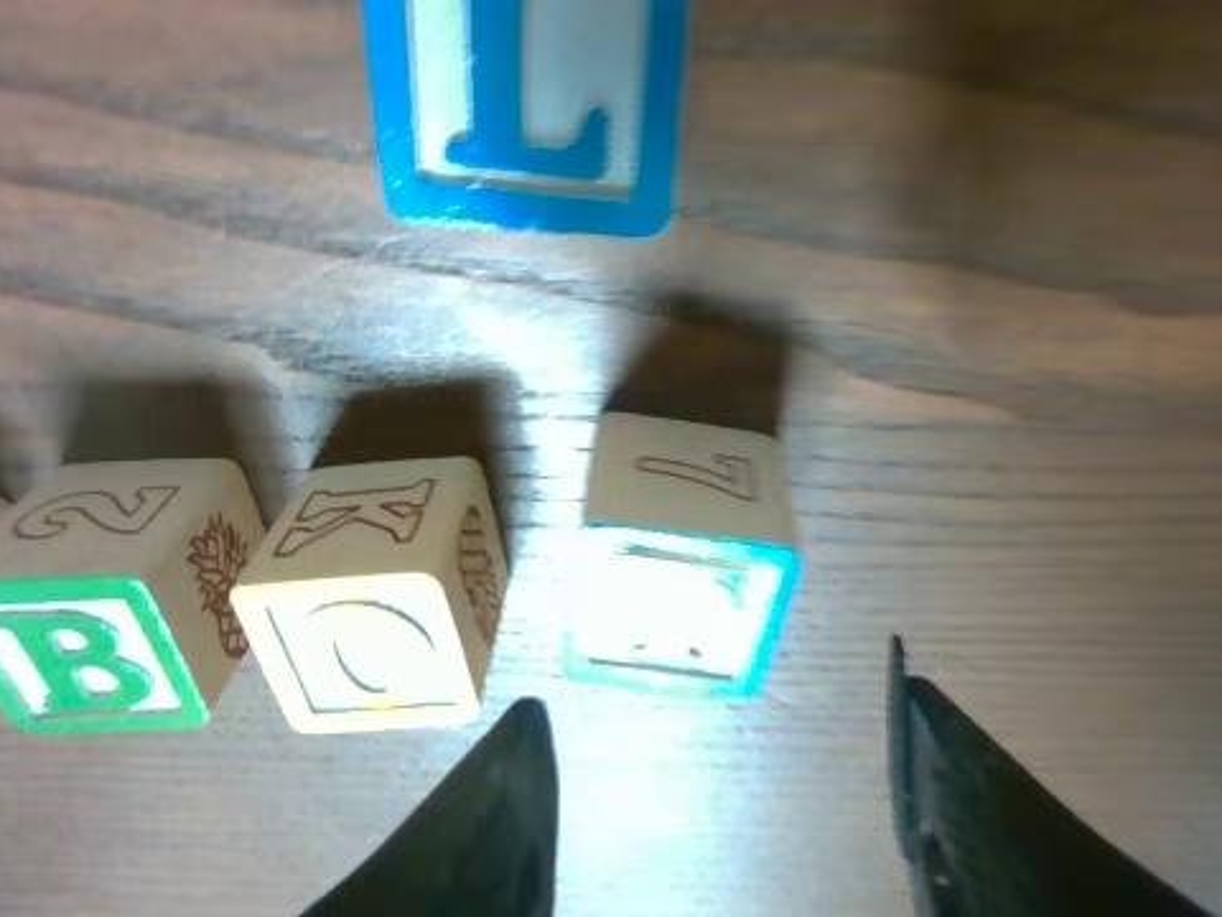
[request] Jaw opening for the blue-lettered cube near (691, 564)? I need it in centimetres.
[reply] 2.9 cm
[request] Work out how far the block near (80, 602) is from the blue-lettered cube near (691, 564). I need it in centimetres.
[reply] 8.4 cm
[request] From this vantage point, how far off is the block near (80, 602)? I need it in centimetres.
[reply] 11.2 cm
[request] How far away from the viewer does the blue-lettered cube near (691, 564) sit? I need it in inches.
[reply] 4.4 in
